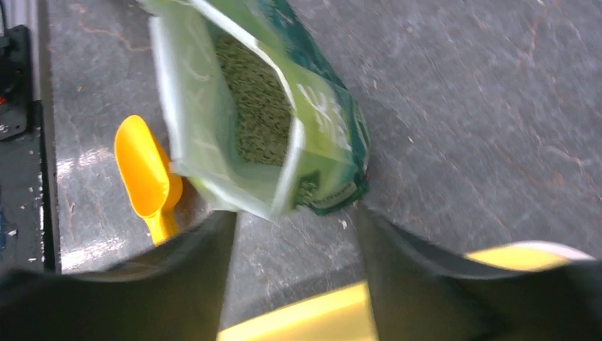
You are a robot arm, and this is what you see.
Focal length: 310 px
<question>The point at (182, 204) is how far from the camera? [m]</question>
<answer>0.370 m</answer>
<question>For this image, determine the depth of the point at (156, 260). [m]</question>
<answer>0.080 m</answer>
<question>Is the point at (578, 159) further away from the camera than the point at (502, 306)? Return a boolean.</question>
<answer>true</answer>
<question>Tell me how much more distant the point at (132, 192) is than the point at (501, 326). [m]</question>
<answer>0.297 m</answer>
<question>Compute the depth of the point at (94, 222) in camera coordinates. [m]</question>
<answer>0.388 m</answer>
